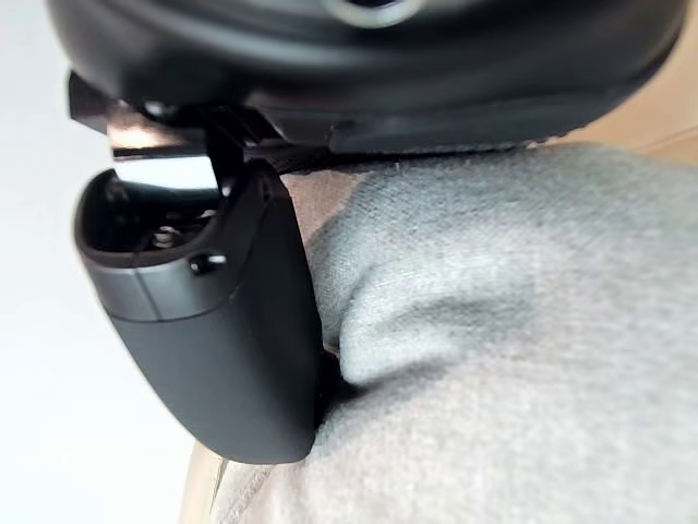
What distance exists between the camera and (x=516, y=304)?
0.07m

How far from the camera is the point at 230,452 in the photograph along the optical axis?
75mm

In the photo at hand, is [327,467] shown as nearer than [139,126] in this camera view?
No

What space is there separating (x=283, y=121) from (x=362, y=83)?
0.046ft

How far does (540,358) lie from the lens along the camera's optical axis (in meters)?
0.06

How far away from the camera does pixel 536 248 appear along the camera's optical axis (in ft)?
0.22

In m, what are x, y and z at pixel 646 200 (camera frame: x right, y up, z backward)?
(0.055, 0.013, -0.062)

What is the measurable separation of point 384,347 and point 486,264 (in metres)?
0.03

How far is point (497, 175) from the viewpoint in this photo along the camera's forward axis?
0.07m

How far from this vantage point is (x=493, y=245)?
0.221 feet

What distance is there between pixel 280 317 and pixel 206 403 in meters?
0.02

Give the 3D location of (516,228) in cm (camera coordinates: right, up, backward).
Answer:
(3.2, 0.8, -6.7)

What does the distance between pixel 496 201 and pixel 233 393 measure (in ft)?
0.21

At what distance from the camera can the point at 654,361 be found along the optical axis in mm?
54

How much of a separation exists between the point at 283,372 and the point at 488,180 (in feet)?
0.19

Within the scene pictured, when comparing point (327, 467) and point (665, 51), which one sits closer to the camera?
point (665, 51)

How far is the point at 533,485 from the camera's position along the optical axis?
5.4 cm

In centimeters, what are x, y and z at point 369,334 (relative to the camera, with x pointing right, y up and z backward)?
(0.3, -1.5, -7.2)

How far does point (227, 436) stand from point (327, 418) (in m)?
0.02

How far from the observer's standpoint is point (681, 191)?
0.06 m
